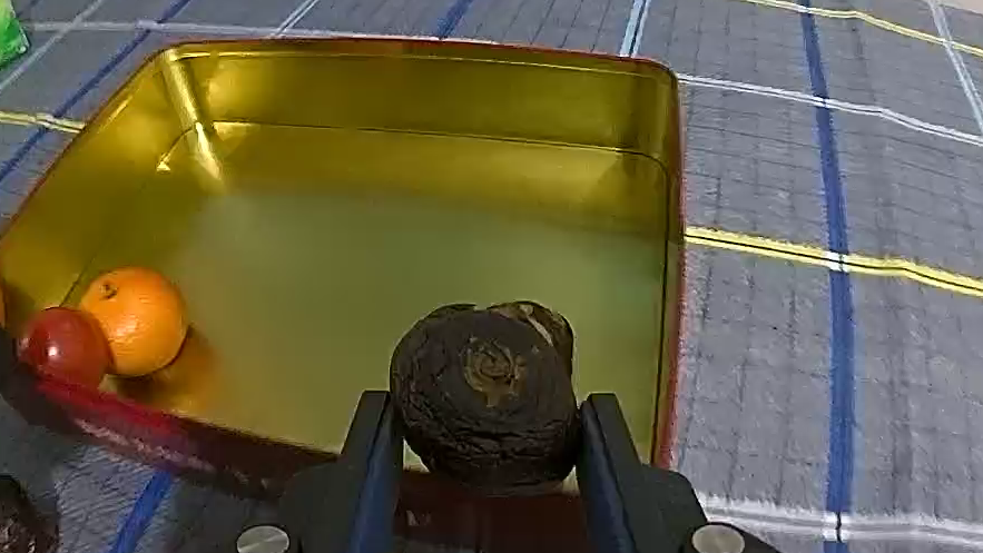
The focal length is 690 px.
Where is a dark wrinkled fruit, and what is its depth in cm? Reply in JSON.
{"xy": [487, 408], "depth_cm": 10.9}
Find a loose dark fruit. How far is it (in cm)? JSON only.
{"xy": [13, 531], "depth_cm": 15.9}
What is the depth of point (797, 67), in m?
0.342
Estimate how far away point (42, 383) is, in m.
0.174
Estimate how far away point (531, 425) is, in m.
0.109
